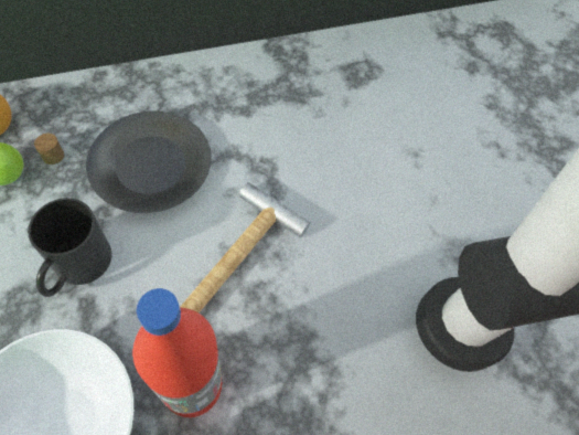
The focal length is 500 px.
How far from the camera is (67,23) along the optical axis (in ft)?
2.918

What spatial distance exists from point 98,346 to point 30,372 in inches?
3.78

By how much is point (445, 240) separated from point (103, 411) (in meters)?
0.516

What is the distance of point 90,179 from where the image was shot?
0.718m

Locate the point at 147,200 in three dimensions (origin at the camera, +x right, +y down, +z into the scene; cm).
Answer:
(-21.0, -2.6, 71.8)

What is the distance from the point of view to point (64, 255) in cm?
57.7

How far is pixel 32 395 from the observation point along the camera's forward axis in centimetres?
58.4

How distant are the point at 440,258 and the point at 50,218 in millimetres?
540

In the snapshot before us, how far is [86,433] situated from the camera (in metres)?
0.574

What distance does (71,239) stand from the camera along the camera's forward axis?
0.685 m

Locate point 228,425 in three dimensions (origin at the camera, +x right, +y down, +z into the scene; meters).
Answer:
(-0.073, 0.248, 0.598)

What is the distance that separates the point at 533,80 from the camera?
91.8cm

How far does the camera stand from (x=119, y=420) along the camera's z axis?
564 mm
